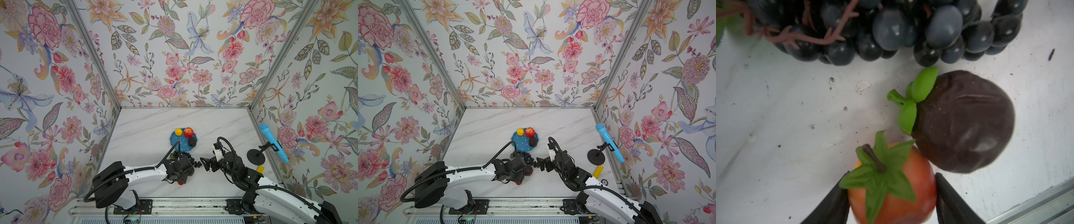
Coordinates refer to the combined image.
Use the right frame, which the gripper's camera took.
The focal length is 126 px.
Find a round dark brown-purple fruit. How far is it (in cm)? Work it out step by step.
Position in the image: (964, 123)
Endpoints: (932, 163), (993, 83)
Apparent span = sqrt((993 - 932)^2 + (163 - 83)^2) = 101 px
Actual span ≈ 5.1 cm
Distance = focal length * actual span / apparent span = 126 * 5.1 / 101 = 6.4 cm
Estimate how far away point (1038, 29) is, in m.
0.117
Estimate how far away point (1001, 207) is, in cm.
14.3
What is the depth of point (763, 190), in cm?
10.5
